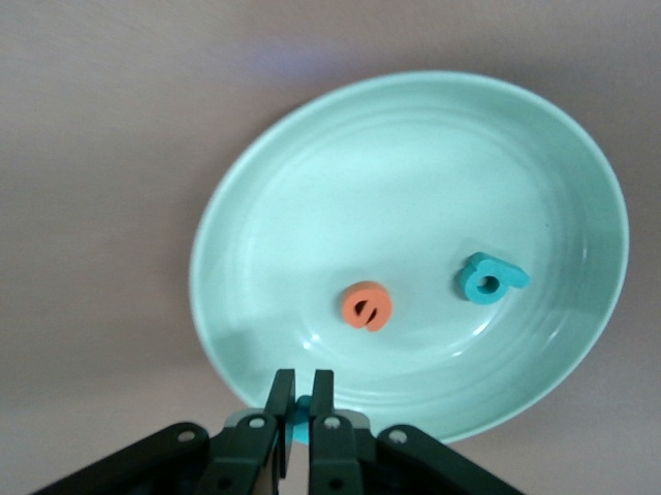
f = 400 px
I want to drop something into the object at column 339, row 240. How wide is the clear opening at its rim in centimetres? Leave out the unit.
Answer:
18.4
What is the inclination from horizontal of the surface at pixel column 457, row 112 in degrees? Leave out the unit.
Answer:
29
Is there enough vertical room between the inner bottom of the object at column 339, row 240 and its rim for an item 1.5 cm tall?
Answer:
yes
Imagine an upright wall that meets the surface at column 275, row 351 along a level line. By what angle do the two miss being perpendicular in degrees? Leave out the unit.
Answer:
17
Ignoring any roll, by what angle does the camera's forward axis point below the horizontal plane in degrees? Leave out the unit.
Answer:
64
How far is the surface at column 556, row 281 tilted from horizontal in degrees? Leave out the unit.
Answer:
24
